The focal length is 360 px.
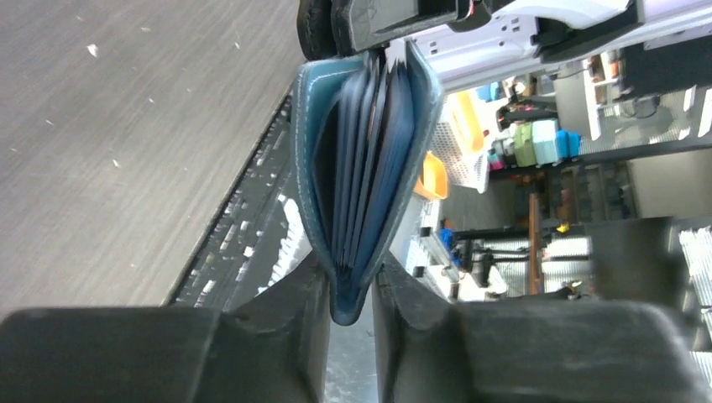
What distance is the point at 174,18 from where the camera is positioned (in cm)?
40.7

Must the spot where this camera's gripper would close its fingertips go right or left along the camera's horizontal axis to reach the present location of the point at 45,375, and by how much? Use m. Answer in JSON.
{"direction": "left", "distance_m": 0.024}

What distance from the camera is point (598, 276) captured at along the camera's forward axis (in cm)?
396.4

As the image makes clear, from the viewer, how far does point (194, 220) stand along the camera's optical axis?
0.402 meters

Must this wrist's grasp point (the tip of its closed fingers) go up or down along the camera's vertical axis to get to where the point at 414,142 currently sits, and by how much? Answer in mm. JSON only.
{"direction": "up", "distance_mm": 34}

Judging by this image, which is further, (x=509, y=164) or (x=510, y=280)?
(x=509, y=164)

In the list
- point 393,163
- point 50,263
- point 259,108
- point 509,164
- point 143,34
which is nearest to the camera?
point 393,163

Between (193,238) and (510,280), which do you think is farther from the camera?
(510,280)

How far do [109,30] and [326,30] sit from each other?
347mm

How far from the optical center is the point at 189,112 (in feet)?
1.344

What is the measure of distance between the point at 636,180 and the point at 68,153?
651.9 cm

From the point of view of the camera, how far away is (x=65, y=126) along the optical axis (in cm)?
30.8

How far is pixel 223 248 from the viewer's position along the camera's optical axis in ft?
1.406

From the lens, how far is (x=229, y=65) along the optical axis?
1.532ft

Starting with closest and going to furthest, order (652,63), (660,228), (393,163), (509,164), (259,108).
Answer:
(393,163) < (259,108) < (652,63) < (660,228) < (509,164)

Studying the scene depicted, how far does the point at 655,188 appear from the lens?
5.024m

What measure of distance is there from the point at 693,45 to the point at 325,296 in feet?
3.469

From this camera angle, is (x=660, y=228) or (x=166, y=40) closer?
(x=166, y=40)

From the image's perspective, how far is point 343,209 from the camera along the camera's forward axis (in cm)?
10.2

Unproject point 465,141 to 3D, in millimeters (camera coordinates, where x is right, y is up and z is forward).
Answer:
(310, 176, 1024)

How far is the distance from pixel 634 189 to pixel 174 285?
20.887ft

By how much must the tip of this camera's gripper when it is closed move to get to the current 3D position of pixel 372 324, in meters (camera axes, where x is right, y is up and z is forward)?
(0.034, -0.208, 0.528)

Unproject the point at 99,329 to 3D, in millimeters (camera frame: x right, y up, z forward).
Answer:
(-24, -12, 33)

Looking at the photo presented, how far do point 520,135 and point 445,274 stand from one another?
4199mm

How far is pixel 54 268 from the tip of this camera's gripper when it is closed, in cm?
28.2

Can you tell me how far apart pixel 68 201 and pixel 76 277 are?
0.065 metres

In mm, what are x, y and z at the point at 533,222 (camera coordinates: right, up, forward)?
(1571, -162, 3191)
